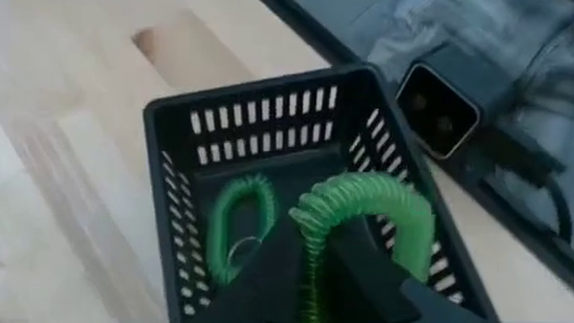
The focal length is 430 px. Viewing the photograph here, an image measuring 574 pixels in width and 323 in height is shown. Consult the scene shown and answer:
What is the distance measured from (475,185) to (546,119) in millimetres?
364

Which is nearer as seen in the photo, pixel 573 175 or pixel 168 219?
pixel 168 219

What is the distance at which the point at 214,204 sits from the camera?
21.8 cm

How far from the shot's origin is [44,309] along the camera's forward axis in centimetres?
19.4

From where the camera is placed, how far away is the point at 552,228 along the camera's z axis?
0.23 meters

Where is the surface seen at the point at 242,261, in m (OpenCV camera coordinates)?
(-0.022, 0.048, 0.207)

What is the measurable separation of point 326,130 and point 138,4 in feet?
0.55

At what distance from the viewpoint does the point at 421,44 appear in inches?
21.01

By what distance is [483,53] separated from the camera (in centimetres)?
52.9

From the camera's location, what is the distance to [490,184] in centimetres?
23.4

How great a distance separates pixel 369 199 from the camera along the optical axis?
0.11m

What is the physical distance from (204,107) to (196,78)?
0.249ft

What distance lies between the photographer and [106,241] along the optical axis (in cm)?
21.1

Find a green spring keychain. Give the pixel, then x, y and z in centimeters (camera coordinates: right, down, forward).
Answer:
[355, 192], at (1.7, 0.8, 11.0)

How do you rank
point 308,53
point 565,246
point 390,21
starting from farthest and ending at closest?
1. point 390,21
2. point 308,53
3. point 565,246

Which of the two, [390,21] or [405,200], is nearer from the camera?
[405,200]

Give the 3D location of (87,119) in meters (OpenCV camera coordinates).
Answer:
(-0.117, -0.024, 0.245)

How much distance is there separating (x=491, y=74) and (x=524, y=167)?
0.05 meters
